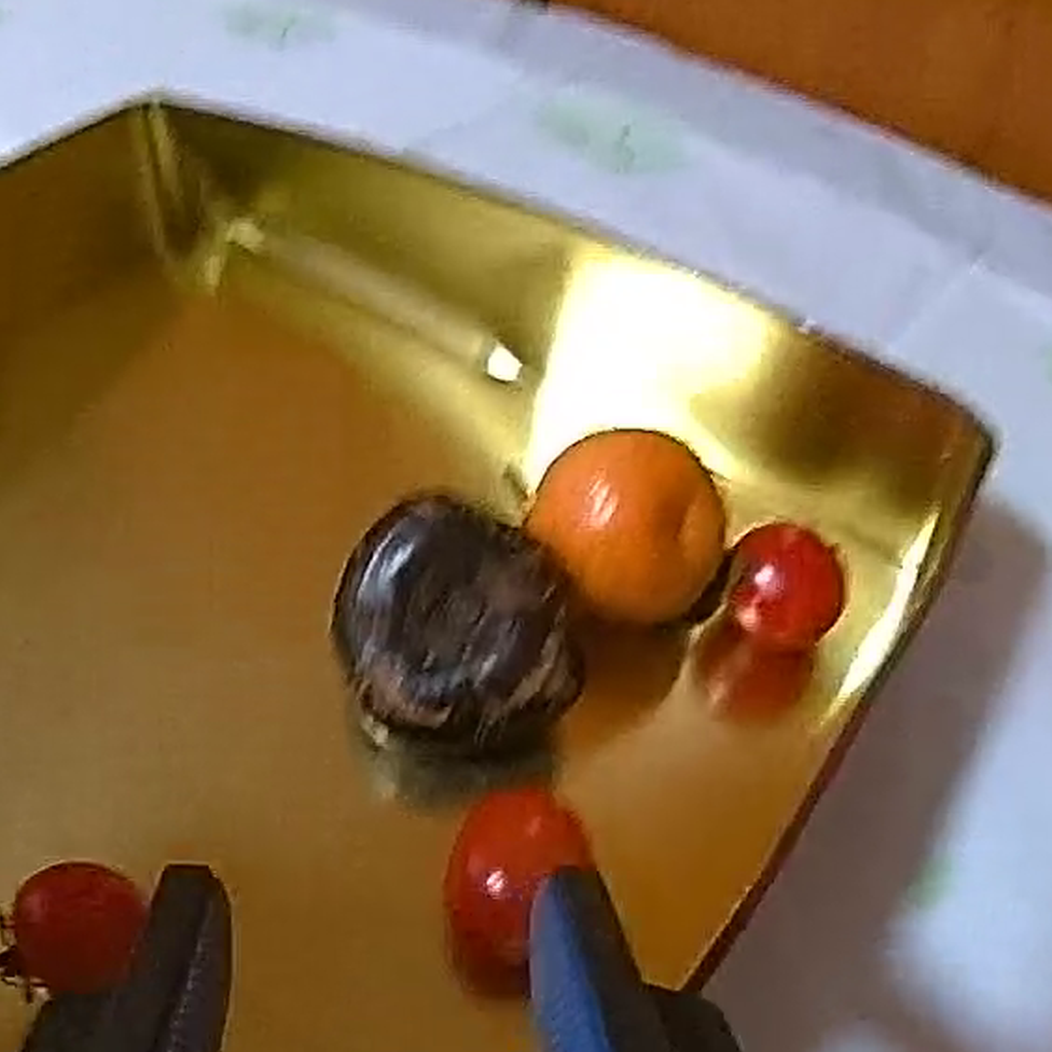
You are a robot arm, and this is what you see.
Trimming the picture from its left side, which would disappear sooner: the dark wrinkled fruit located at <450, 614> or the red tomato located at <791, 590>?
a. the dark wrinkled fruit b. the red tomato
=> a. the dark wrinkled fruit
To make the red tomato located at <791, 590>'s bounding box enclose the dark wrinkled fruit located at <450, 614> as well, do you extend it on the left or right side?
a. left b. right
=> a. left
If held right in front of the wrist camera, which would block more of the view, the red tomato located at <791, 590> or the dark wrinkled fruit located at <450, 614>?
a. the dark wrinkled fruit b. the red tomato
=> a. the dark wrinkled fruit
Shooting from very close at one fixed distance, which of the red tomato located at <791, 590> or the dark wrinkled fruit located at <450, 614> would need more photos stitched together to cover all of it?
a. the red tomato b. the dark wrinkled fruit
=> b. the dark wrinkled fruit
